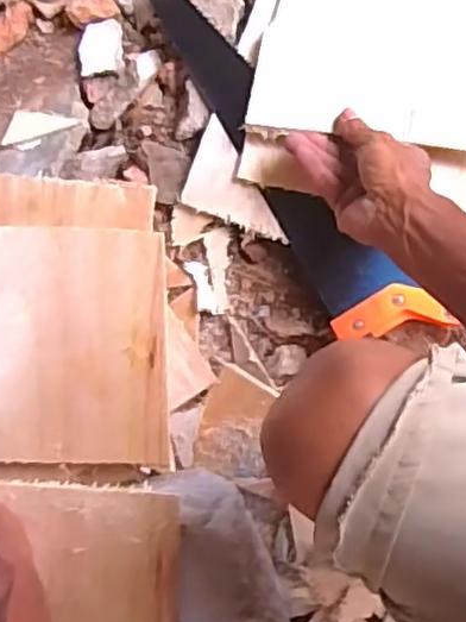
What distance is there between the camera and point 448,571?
0.362 m

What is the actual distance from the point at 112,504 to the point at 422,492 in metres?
0.276

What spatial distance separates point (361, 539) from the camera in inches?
14.89

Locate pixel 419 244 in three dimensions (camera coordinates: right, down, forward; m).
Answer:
(0.125, -0.045, 0.488)

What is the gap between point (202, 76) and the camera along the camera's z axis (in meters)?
0.639

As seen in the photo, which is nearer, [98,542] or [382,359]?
[382,359]

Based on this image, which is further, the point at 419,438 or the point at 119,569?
the point at 119,569

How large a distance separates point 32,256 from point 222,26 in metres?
0.256

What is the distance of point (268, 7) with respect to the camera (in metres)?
0.633

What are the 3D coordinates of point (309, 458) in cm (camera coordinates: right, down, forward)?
(4.1, 7.6, 39.2)

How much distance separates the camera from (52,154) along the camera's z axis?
668 mm

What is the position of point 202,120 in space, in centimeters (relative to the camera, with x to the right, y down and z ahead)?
(-2.5, -16.7, 65.0)

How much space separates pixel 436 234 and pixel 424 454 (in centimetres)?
17.3

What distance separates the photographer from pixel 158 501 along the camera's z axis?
553 mm

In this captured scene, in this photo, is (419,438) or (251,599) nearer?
(419,438)

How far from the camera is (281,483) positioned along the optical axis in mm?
409

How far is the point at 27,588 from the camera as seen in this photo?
0.545 meters

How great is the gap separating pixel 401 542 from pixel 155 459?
0.291 metres

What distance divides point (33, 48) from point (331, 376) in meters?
0.475

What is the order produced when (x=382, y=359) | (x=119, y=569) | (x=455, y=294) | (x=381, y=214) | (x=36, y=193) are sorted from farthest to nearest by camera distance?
(x=36, y=193), (x=119, y=569), (x=381, y=214), (x=455, y=294), (x=382, y=359)

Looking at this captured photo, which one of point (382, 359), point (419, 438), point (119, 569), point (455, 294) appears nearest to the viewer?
point (419, 438)

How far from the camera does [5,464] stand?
664 millimetres

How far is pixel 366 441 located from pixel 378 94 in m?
0.346
